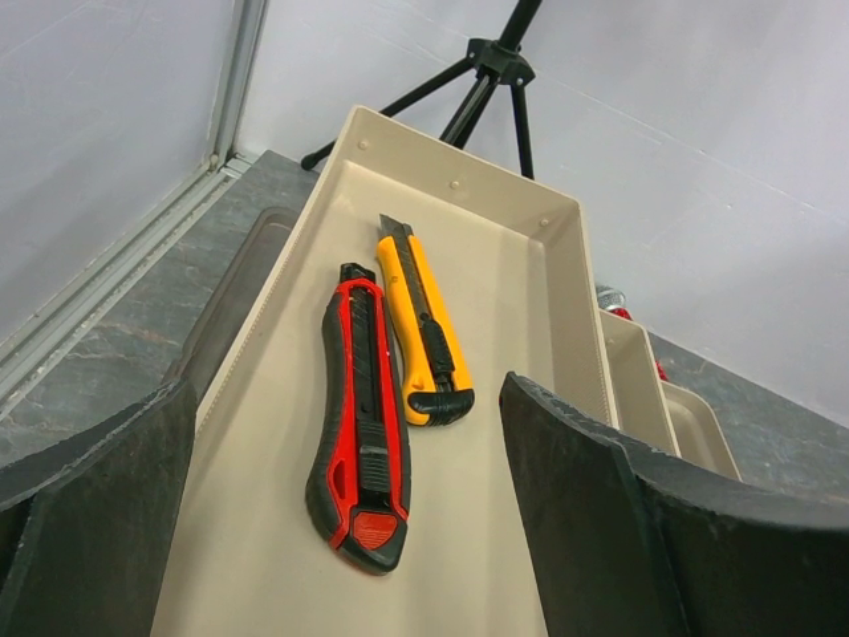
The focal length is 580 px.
Seen from the wrist camera, the red utility knife at x=357, y=490 is offset from the fingertips by 0.2 cm to the right.
The along-axis distance from the fingertips to the red utility knife at x=357, y=490 works out to 0.6 cm.
